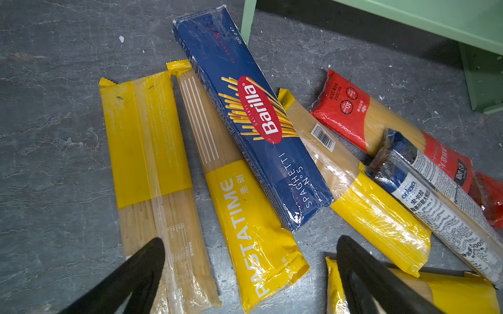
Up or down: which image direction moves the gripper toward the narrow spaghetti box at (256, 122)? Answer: up
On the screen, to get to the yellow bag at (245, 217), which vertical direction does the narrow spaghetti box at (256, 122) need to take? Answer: down
